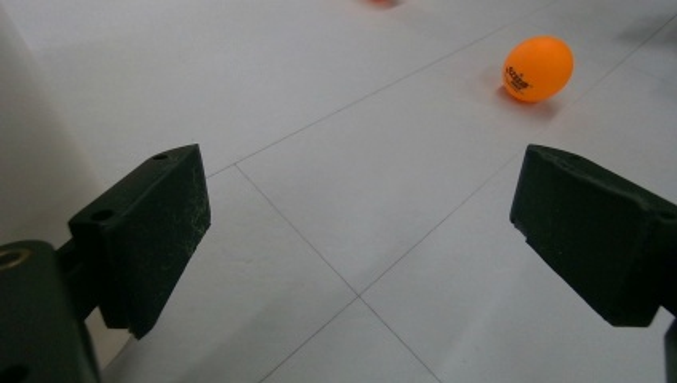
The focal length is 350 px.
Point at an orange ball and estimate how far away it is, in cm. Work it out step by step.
Location: (538, 61)
Opposite edges: (538, 37), (538, 101)
Apparent span = 101 - 37 = 64 px
Actual span ≈ 3.8 cm
Depth = focal length × actual span / apparent span = 350 × 3.8 / 64 = 20.8 cm
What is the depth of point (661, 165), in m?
0.202
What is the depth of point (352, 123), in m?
0.201
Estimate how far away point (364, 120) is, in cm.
20.3
